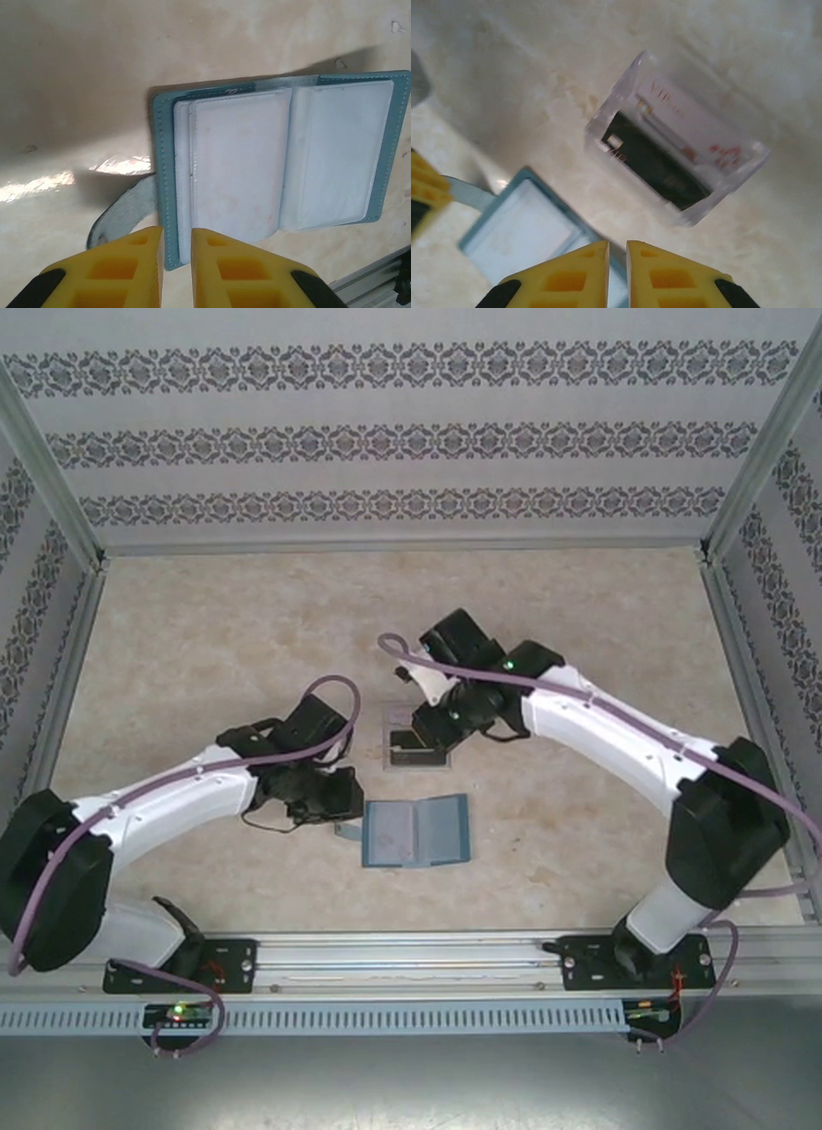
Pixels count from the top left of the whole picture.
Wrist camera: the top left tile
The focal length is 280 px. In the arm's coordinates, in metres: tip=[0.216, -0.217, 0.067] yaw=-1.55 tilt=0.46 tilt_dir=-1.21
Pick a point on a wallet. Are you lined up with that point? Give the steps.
Wallet: pixel (281, 167)
Where the gripper would land: (131, 177)
Error right in the image: about 0.089 m
Error up in the image: about -0.007 m, after correcting for the viewing angle (in raw pixels, the point is above the landing spot)
Image right, in the arm's axes = (cos(yaw), sin(yaw)) = (cos(-1.55), sin(-1.55)) = (0.021, -1.000)
Image up, in the arm's axes = (-sin(yaw), cos(yaw)) = (1.000, 0.021)
Move = error right * image right + error up * image up = 0.089 * (0.021, -1.000) + (-0.007) * (1.000, 0.021) = (-0.005, -0.089) m
Target = tip + move = (0.216, -0.217) + (-0.005, -0.089) = (0.211, -0.306) m
Distance to move = sqrt((-0.005)^2 + (-0.089)^2) = 0.089 m
Lined up (within 0.02 m)? 0.089 >= 0.02, so no
